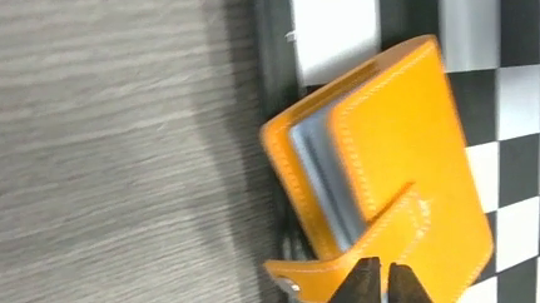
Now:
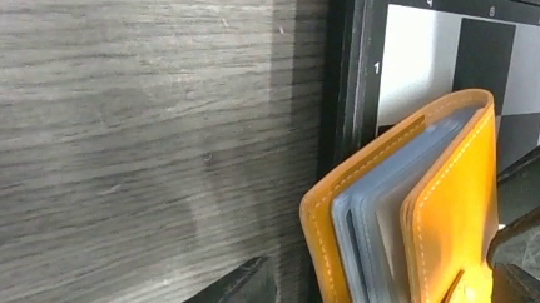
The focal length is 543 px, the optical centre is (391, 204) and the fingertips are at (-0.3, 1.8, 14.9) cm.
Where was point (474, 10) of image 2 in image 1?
out of view
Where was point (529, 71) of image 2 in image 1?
[470, 30]
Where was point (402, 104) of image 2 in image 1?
[326, 68]
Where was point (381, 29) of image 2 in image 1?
[287, 3]
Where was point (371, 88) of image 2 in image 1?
[287, 54]
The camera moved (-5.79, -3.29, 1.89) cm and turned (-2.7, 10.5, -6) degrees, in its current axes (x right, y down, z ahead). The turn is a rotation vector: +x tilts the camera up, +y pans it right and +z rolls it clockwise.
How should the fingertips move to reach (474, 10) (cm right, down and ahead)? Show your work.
Same point in image 1: out of view, so can't triangulate
Depth: about 18.6 cm
Right of the camera = (x - centre x) * depth / focal length = (474 - 391) * 18.6 / 543 = 2.8 cm
Down from the camera = (y - centre y) * depth / focal length = (10 - 204) * 18.6 / 543 = -6.6 cm
Offset = (right, down, depth) - fingertips = (2.8, -6.6, 18.6) - (-0.3, 1.8, 14.9) = (3.1, -8.4, 3.7) cm
Between the fingers? no
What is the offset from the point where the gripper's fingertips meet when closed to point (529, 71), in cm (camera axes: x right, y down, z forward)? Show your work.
Same point in image 1: (470, 30)
Lens distortion: small
With the camera's turn undone = (470, 30) rotated by (2.7, -10.5, 6) degrees = (390, 8)
Shift in x = 390 - 529 = -139 px
Pixels from centre = 390 - 391 = -1 px
Depth = (focal length * move right - pixels from centre * move ahead) / shift = (543 * (-5.79) - (-1) * 1.89) / (-139) = (-3143.97 - (-1.89)) / (-139) = -3142.08 / (-139) = 22.6 cm
Right of the camera = (x - centre x) * depth / focal length = (529 - 391) * 22.6 / 543 = 5.7 cm
Down from the camera = (y - centre y) * depth / focal length = (71 - 204) * 22.6 / 543 = -5.5 cm
Offset = (right, down, depth) - fingertips = (5.7, -5.5, 22.6) - (-0.3, 1.8, 14.9) = (6.0, -7.3, 7.7) cm
Between the fingers? no
